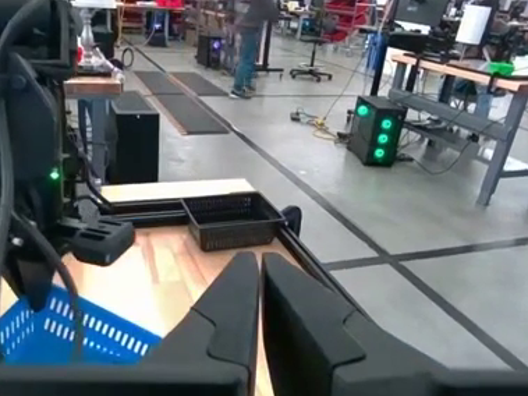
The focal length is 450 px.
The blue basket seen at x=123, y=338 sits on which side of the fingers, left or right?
Easy: left.
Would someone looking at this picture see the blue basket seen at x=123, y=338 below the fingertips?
Yes.
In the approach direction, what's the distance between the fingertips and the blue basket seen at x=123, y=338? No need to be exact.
Estimated 28 cm.
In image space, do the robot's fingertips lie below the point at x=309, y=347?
No.
